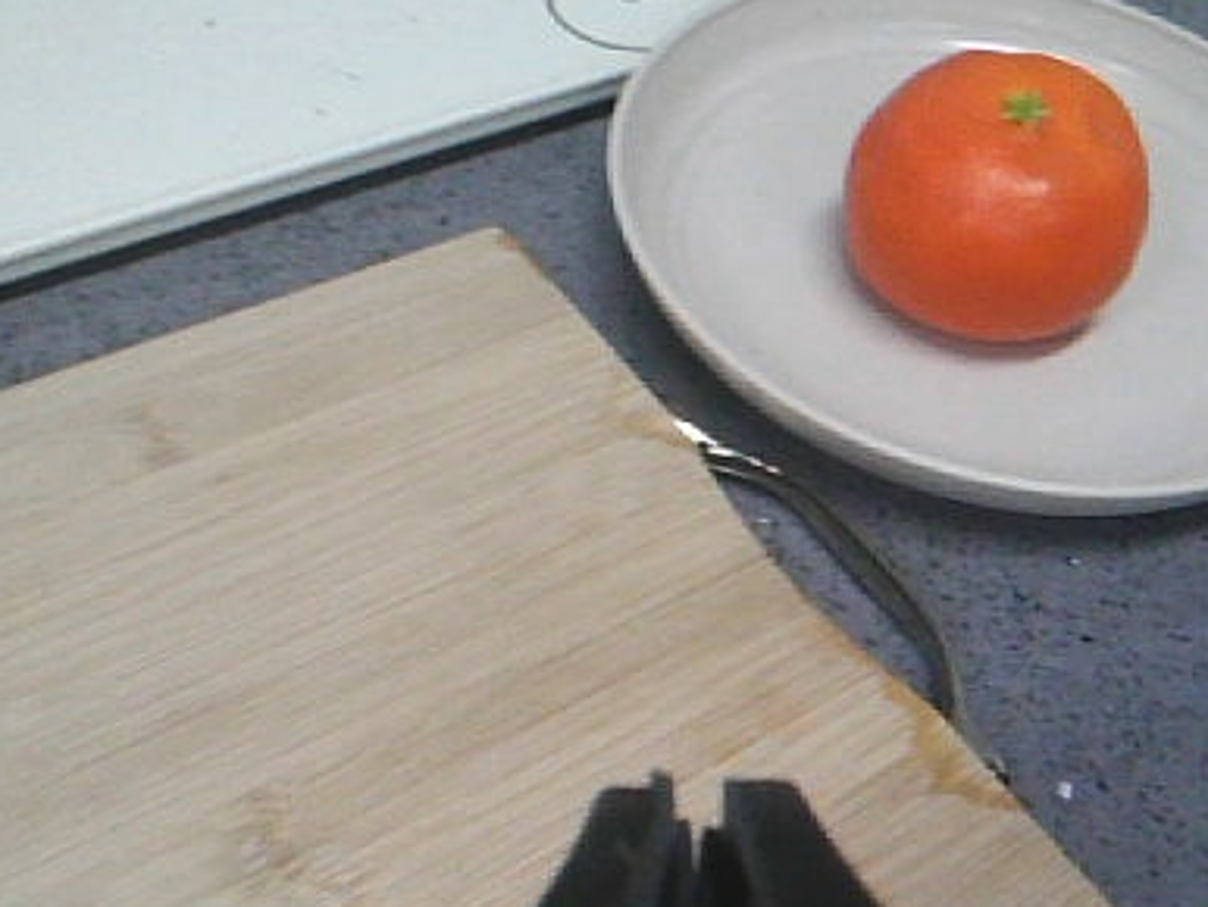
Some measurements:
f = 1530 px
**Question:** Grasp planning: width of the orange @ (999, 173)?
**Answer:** 2.7 inches

